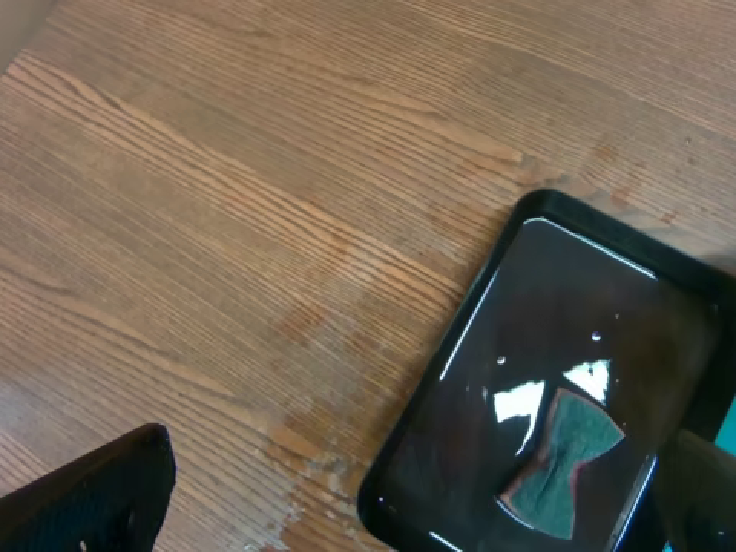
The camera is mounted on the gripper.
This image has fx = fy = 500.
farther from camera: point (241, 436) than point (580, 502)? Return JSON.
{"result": true}
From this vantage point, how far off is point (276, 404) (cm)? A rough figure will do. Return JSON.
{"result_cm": 39}
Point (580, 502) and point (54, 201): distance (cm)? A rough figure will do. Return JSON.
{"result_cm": 50}
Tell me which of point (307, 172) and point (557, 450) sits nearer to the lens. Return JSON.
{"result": "point (557, 450)"}
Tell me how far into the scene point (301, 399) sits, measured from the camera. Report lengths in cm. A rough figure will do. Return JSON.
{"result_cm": 39}
